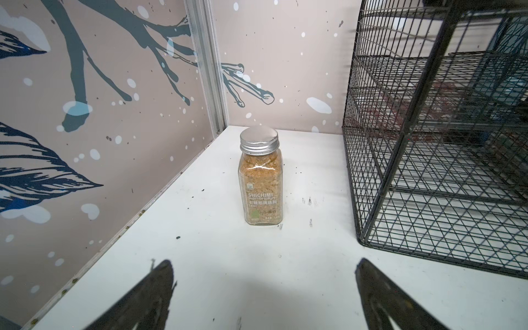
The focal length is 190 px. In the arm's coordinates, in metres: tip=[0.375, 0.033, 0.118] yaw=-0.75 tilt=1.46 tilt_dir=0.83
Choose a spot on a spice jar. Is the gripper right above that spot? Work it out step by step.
Spice jar: pixel (260, 183)
Spot straight below the gripper: below the picture
Error right in the picture ≈ -0.002 m
Error up in the picture ≈ 0.109 m
Picture right, in the arm's axes = (cos(yaw), sin(yaw)) = (cos(-0.75), sin(-0.75)) = (0.732, -0.682)
Picture up, in the arm's axes = (-sin(yaw), cos(yaw)) = (0.682, 0.732)
Move = error right × picture right + error up × picture up = -0.002 × (0.732, -0.682) + 0.109 × (0.682, 0.732) = (0.073, 0.081) m
Goal = tip + move = (0.375, 0.033) + (0.073, 0.081) = (0.448, 0.114) m
Distance to move = √(0.073² + 0.081²) = 0.109 m
Lined up (within 0.02 m)? 0.109 ≥ 0.02, so no
